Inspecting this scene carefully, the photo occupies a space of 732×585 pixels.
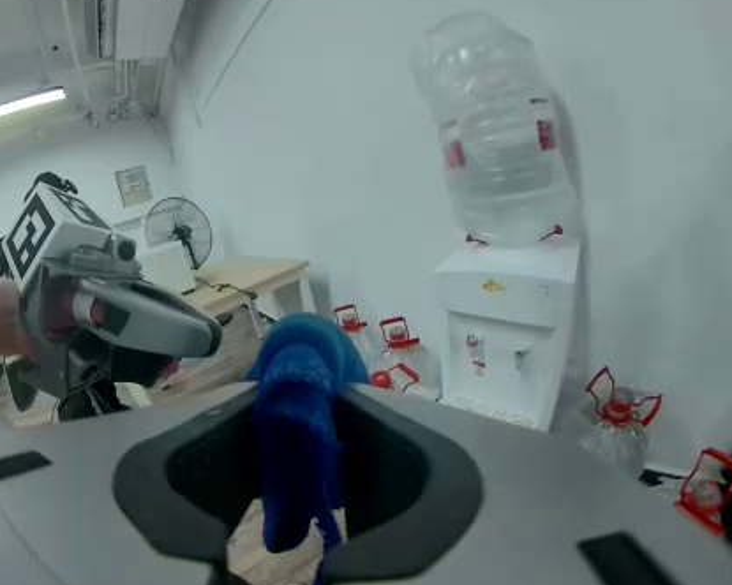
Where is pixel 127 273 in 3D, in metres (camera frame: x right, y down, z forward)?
(-0.196, -0.009, 0.167)

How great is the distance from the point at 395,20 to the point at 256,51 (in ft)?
3.272

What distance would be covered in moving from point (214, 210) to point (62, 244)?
9.170ft

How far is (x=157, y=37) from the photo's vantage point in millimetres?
1265

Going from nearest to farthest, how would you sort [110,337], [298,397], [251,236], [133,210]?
[298,397] → [110,337] → [251,236] → [133,210]

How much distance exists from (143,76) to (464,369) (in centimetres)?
443.0

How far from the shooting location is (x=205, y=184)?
2333 millimetres

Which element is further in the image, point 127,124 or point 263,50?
point 127,124

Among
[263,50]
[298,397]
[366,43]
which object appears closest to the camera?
[298,397]

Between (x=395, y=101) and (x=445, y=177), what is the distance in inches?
17.04

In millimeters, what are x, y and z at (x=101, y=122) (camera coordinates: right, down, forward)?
(-3900, -2489, 2245)

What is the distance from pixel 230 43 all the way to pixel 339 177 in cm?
141.4

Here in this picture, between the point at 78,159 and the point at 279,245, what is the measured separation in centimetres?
384.9

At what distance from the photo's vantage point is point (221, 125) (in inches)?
65.89

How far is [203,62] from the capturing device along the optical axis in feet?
4.912

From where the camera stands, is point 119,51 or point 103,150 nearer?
point 119,51

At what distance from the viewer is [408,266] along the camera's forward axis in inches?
41.93

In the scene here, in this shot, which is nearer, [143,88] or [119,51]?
[119,51]

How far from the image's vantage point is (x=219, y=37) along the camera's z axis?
122.9 centimetres

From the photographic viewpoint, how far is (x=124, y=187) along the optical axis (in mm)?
2751

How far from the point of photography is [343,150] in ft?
3.421

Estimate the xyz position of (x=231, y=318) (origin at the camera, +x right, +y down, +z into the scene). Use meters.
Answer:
(-1.454, 0.316, 2.699)

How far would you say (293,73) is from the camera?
1.005m
